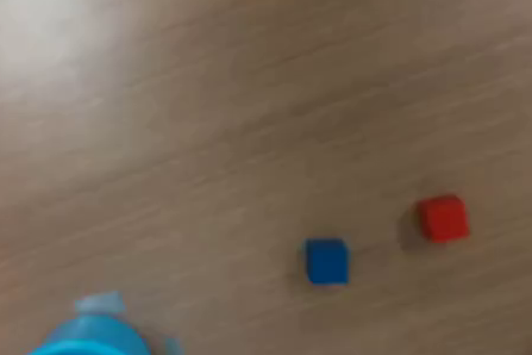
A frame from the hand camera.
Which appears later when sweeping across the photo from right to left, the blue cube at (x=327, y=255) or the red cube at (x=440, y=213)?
the blue cube

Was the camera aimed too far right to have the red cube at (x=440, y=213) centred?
no

